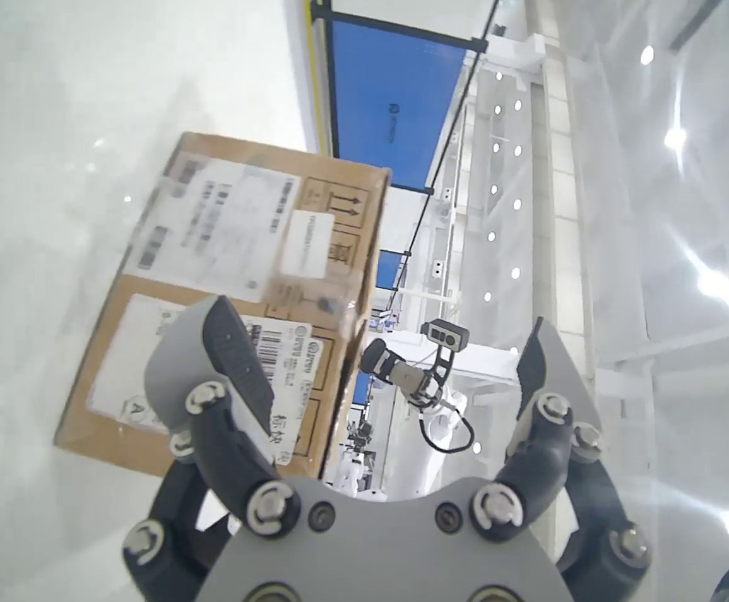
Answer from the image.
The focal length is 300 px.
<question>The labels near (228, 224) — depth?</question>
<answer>20.2 cm</answer>
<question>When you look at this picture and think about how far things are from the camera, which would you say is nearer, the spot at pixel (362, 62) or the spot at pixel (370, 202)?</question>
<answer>the spot at pixel (370, 202)</answer>
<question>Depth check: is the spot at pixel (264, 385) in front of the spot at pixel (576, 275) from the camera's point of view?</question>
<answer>yes</answer>
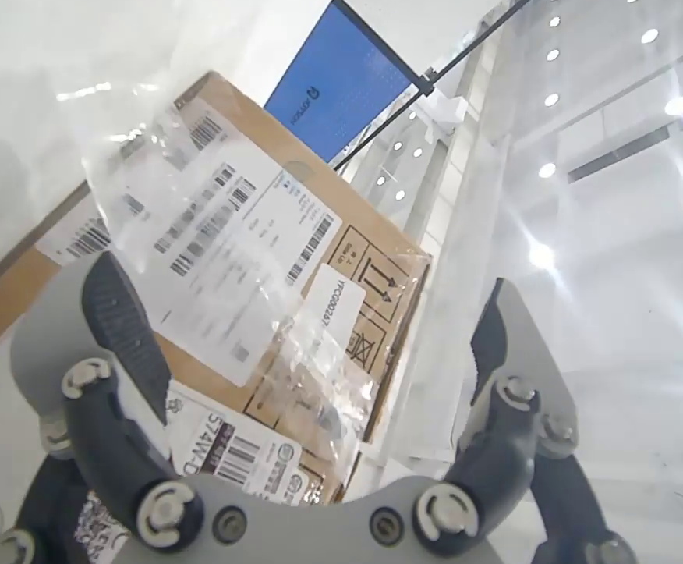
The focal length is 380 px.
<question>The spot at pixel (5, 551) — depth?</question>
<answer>6.0 cm</answer>
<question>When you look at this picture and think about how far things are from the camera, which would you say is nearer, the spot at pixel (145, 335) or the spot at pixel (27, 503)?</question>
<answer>the spot at pixel (27, 503)</answer>
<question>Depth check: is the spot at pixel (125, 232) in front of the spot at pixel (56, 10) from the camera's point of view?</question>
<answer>no</answer>
